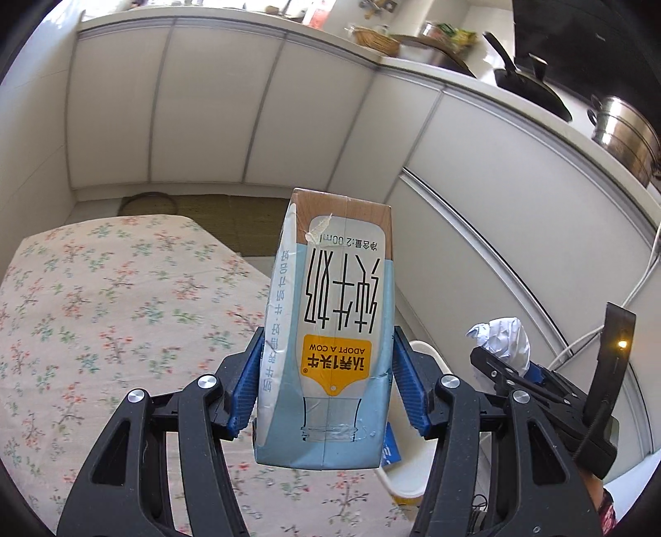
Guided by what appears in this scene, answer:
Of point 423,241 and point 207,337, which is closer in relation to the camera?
point 207,337

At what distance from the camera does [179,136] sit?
70.9cm

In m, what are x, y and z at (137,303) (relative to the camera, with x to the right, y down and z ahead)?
(-0.276, 0.048, 0.286)

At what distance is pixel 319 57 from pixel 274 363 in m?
1.008

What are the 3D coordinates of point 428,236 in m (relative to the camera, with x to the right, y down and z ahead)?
(0.282, -0.098, 0.694)

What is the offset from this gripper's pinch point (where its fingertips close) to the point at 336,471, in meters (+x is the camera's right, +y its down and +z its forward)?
(0.008, 0.202, 0.100)

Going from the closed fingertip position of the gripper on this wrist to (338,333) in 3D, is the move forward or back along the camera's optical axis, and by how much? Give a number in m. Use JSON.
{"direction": "back", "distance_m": 0.038}

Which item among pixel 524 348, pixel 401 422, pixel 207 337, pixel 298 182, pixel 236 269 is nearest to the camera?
pixel 524 348

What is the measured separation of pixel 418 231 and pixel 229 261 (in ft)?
1.786

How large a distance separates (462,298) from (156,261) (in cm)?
68.4

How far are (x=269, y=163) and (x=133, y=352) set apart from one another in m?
0.902

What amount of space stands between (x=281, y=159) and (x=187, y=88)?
0.493 m

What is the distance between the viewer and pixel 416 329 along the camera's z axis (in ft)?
2.576

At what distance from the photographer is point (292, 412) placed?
3.23 inches

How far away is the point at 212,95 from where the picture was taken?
2.149 ft

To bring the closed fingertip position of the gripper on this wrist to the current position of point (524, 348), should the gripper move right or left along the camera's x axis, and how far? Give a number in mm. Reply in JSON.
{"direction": "right", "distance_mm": 179}

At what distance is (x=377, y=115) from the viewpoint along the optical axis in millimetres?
828

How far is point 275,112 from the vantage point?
80.5cm

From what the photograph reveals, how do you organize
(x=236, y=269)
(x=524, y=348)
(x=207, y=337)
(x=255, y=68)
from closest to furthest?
(x=524, y=348)
(x=207, y=337)
(x=236, y=269)
(x=255, y=68)

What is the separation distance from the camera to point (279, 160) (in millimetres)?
967

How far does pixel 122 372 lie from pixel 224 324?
0.164 metres

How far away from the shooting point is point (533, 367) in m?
0.178

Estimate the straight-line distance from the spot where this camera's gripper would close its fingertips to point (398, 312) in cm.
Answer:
78.3

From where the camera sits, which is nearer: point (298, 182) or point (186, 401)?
point (186, 401)

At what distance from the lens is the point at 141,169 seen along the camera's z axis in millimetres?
712

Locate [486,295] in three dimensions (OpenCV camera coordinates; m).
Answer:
(0.381, 0.062, 0.540)

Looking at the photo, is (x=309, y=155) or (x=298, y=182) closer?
(x=309, y=155)
